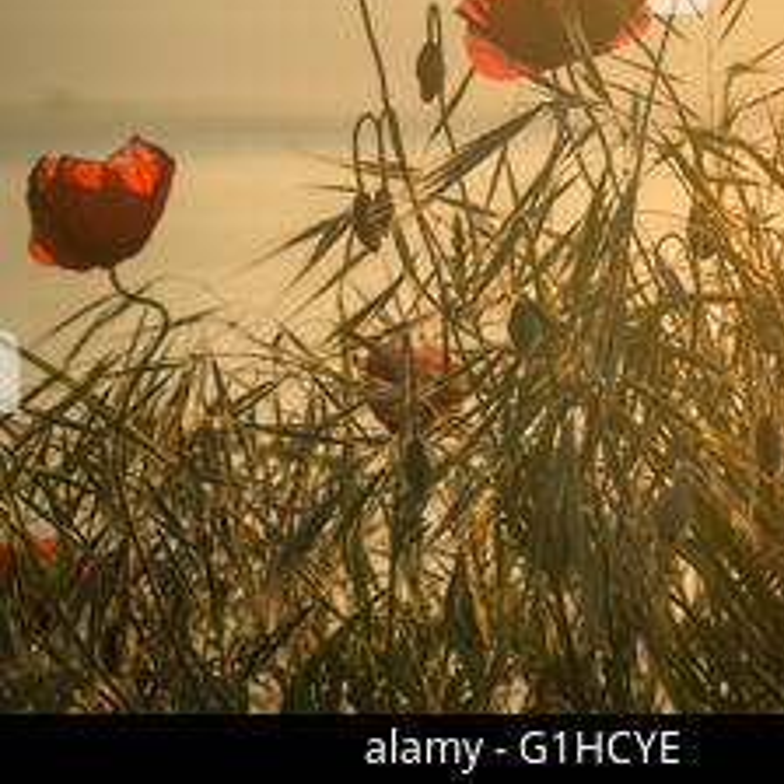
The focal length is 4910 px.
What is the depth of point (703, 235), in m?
2.015
